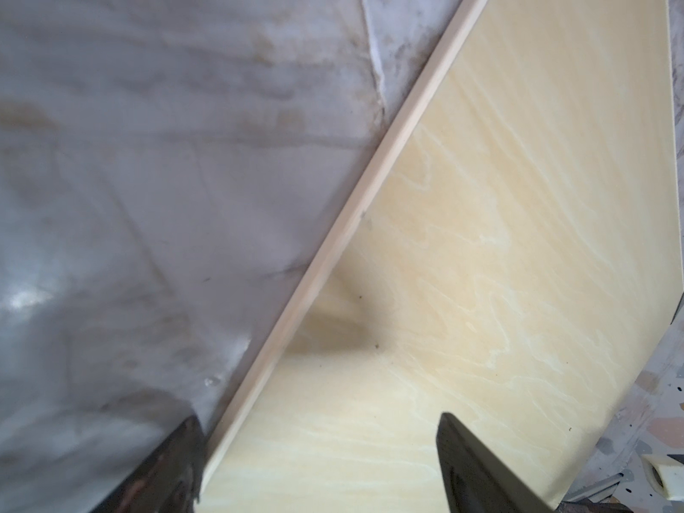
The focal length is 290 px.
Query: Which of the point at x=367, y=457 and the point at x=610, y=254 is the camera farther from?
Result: The point at x=610, y=254.
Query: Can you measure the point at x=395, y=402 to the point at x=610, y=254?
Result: Approx. 0.188 meters.
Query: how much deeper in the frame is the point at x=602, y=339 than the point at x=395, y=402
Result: Approx. 0.118 meters.
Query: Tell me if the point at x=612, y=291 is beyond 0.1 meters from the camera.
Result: Yes.
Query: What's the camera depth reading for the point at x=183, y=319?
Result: Approx. 0.079 meters.
